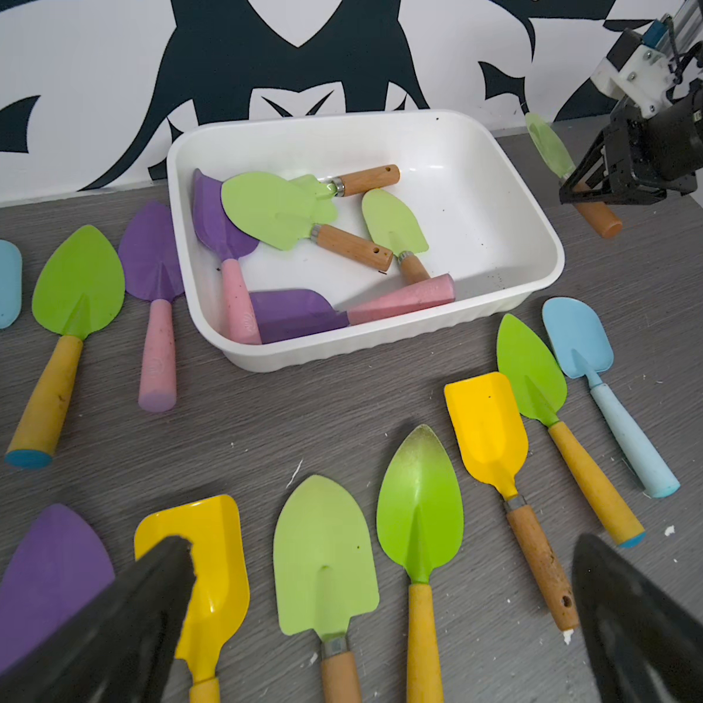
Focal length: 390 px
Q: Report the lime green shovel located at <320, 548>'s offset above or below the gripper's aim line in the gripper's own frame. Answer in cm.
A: down: 17.8
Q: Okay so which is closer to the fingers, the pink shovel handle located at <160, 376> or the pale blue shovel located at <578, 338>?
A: pink shovel handle
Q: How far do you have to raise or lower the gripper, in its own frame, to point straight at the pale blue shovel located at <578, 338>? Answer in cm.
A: down: 10.7
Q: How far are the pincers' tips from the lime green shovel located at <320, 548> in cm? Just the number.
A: 22.7
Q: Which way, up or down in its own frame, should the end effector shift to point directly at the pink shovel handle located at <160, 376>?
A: down
